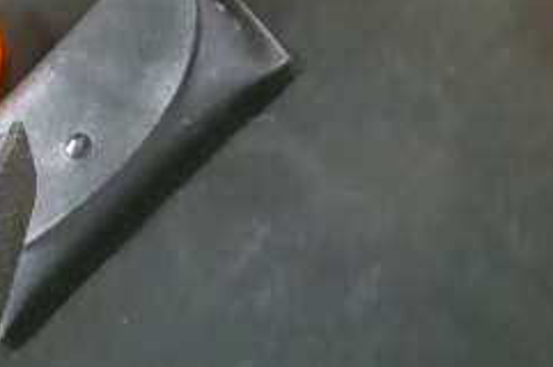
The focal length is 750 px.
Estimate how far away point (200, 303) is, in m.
0.269
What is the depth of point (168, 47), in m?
0.279
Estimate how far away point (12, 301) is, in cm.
28.8
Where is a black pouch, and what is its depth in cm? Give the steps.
Position in the image: (168, 67)
Opposite edges: (25, 79), (152, 206)
Apparent size = √((152 − 25)² + (206 − 79)²) = 180 px
Physical size ≈ 7.0 cm
Distance = focal length × physical size ÷ apparent size = 750 × 7.0 ÷ 180 = 29.2 cm
